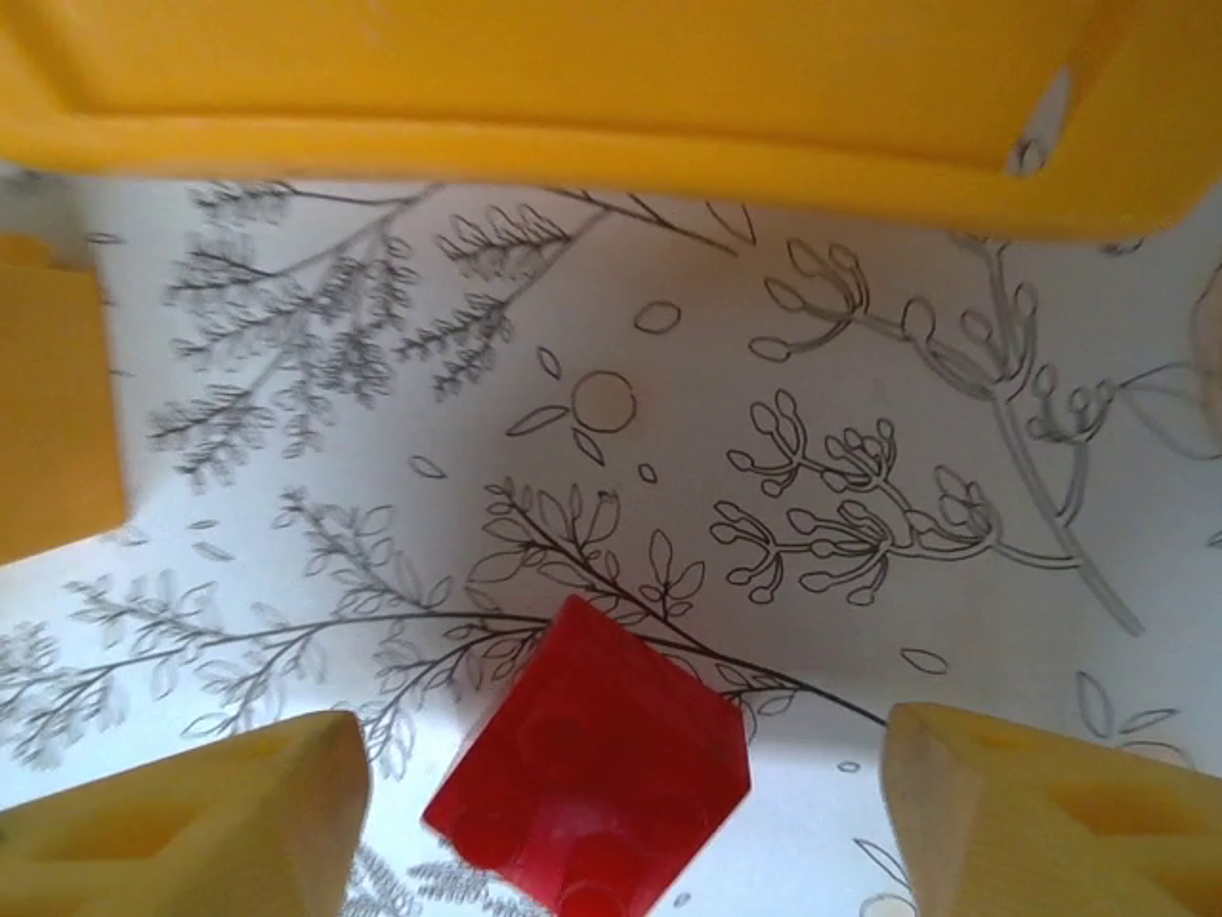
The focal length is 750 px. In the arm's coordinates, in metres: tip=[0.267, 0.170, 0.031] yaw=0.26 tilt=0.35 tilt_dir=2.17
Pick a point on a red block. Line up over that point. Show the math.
Red block: at (589, 765)
Where the gripper would land: (626, 742)
Gap right in the image ~ -0.004 m
Gap up in the image ~ -0.001 m
Image right, in the arm's axes = (cos(yaw), sin(yaw)) = (cos(0.26), sin(0.26)) = (0.966, 0.257)
Image up, in the arm's axes = (-sin(yaw), cos(yaw)) = (-0.257, 0.966)
Move = gap right * image right + gap up * image up = -0.004 * (0.966, 0.257) + (-0.001) * (-0.257, 0.966) = (-0.004, -0.002) m
Goal = tip + move = (0.267, 0.170) + (-0.004, -0.002) = (0.263, 0.168) m
Length of the move = sqrt((-0.004)**2 + (-0.002)**2) = 0.004 m
Lined up before the move (within 0.02 m)? 0.004 < 0.02, so yes
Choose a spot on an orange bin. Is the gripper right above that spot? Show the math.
Orange bin: at (573, 94)
Where the gripper would land: (626, 742)
Gap right in the image ~ -0.001 m
Gap up in the image ~ 0.071 m
Image right, in the arm's axes = (cos(yaw), sin(yaw)) = (cos(0.26), sin(0.26)) = (0.966, 0.257)
Image up, in the arm's axes = (-sin(yaw), cos(yaw)) = (-0.257, 0.966)
Move = gap right * image right + gap up * image up = -0.001 * (0.966, 0.257) + 0.071 * (-0.257, 0.966) = (-0.019, 0.068) m
Goal = tip + move = (0.267, 0.170) + (-0.019, 0.068) = (0.248, 0.238) m
Length of the move = sqrt((-0.019)**2 + 0.068**2) = 0.071 m
Lined up (within 0.02 m)? 0.071 >= 0.02, so no
